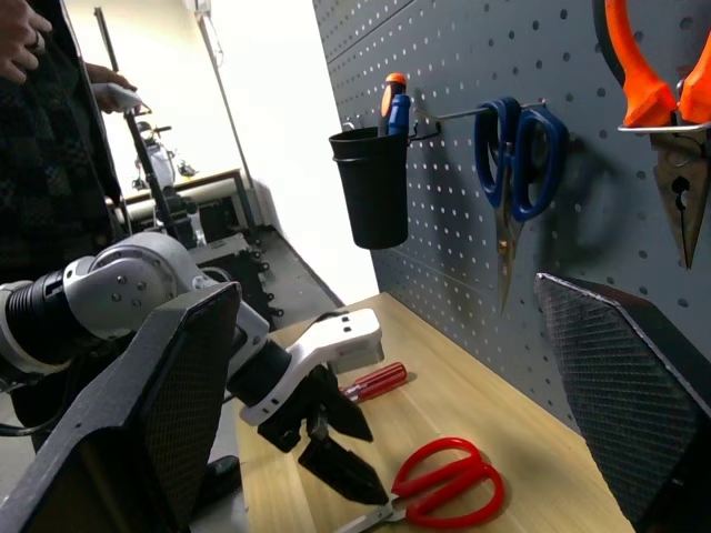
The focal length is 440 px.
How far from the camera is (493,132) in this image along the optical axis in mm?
322

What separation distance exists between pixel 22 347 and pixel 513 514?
14.70 inches

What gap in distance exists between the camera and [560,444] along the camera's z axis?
0.387 metres

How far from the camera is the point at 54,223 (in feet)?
2.507

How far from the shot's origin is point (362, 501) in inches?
13.76

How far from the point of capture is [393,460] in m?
0.420

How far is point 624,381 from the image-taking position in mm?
72

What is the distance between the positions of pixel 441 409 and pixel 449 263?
166 mm

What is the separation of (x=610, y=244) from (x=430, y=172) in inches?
9.25

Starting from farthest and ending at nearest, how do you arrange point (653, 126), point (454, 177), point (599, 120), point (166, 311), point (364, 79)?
point (364, 79) > point (454, 177) > point (599, 120) > point (653, 126) > point (166, 311)

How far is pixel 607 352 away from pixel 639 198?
0.223m

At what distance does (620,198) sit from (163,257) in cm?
29.0

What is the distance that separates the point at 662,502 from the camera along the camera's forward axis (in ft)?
0.213

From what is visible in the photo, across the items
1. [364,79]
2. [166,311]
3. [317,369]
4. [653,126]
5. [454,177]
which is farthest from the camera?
[364,79]

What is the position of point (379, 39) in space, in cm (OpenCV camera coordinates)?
(3.2, -25.5, 49.4)

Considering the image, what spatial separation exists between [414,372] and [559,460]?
20.5 cm

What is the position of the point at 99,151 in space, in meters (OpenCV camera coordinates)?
(-0.487, -0.220, 0.844)

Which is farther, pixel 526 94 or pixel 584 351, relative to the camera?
pixel 526 94

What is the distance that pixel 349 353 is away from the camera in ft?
1.109

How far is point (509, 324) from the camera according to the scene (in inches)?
17.42

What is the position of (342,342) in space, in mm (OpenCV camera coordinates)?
(-6, 58, 332)

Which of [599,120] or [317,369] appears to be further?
[317,369]

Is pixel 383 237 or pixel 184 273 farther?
pixel 383 237
